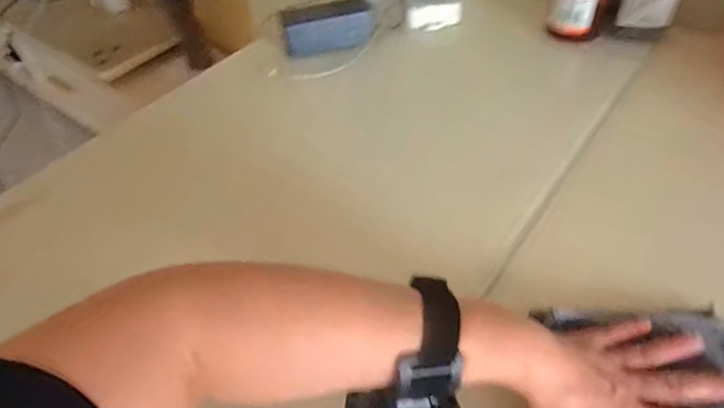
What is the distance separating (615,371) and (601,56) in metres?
0.485

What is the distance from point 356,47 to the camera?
26.11 inches

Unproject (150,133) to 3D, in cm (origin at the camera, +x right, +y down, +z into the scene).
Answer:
(-27.1, -9.1, 60.5)

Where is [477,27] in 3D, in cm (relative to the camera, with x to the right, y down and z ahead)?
(17.3, -26.3, 68.6)

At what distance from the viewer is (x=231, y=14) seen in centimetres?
146.1

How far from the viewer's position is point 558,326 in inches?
13.21

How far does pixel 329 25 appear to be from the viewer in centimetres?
63.9

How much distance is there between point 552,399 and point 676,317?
0.152 meters

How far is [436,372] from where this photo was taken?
0.246m

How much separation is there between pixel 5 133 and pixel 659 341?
231.4 centimetres

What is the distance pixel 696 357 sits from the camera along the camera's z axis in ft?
1.023

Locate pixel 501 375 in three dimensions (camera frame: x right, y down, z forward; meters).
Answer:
(0.076, 0.093, 0.252)

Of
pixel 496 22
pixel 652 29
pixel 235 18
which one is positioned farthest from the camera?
pixel 235 18

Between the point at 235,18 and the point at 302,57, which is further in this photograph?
the point at 235,18

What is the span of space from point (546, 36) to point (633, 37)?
0.367 ft

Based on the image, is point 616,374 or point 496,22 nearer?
point 616,374

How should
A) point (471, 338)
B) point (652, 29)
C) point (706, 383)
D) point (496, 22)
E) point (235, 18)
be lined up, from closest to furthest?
point (471, 338), point (706, 383), point (652, 29), point (496, 22), point (235, 18)

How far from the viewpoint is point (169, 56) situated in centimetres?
151.9

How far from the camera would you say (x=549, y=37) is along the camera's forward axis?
26.05 inches

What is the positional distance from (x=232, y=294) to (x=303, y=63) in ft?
1.569

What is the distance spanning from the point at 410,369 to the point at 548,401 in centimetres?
8.3

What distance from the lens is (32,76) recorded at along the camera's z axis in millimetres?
1814
